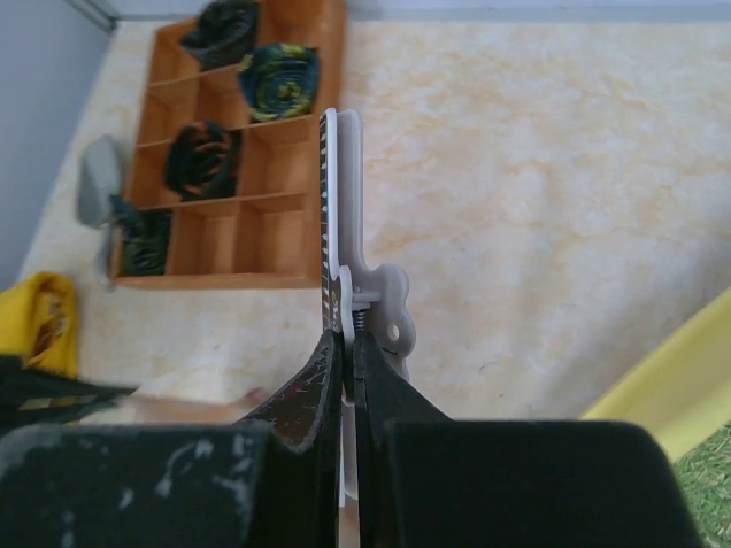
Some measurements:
- what depth is the surface at (491, 67) at
- Approximately 45.5 cm.
- Can you tell me which is farther away, the surface at (435, 134) or the surface at (131, 339)?
- The farther one is the surface at (131, 339).
- For this image, determine the depth of the surface at (698, 295).
- The camera is 34.7 cm from the surface at (698, 295).
- Tell me: the surface at (502, 144) or the surface at (15, 74), which is nearer the camera?
- The surface at (502, 144) is the nearer one.
- Along the viewing direction, how far away is the surface at (537, 254)?
- Somewhere near 39.9 cm.
- Give me the direct distance from the surface at (698, 295) to the surface at (435, 134).
- Estimated: 27.2 cm.
